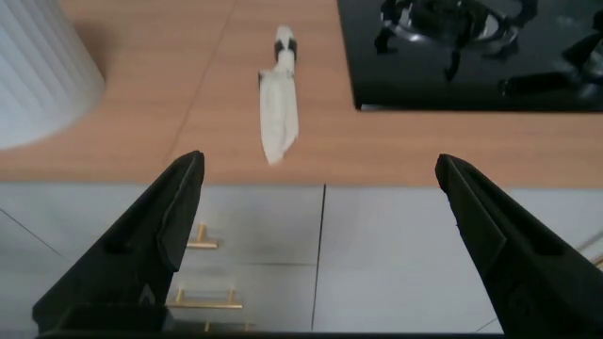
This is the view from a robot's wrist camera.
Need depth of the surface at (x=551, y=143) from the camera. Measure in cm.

~32.9 cm

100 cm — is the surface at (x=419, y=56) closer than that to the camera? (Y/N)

Y

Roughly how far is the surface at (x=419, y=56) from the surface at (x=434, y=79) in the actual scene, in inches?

~2.1 in

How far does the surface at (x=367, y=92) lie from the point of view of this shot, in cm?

~37.0 cm

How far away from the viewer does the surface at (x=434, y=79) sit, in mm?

~394 mm

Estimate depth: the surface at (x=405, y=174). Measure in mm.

~302 mm

